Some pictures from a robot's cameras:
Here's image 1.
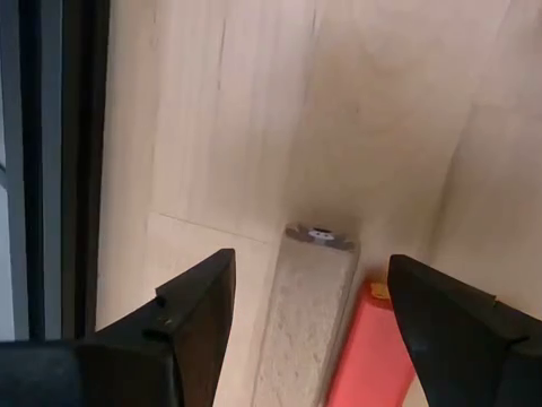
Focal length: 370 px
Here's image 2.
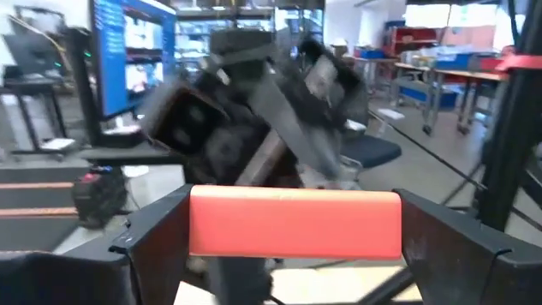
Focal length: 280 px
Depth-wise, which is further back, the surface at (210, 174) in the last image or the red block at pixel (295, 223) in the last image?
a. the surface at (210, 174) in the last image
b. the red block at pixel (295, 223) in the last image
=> a
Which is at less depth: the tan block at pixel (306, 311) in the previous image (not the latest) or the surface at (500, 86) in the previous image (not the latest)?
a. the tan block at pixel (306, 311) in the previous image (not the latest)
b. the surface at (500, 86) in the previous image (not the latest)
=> b
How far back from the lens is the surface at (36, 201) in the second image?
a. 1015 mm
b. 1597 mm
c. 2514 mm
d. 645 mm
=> c
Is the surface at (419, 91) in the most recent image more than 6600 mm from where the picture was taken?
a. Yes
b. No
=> b
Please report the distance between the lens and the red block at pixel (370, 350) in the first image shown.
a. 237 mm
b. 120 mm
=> b
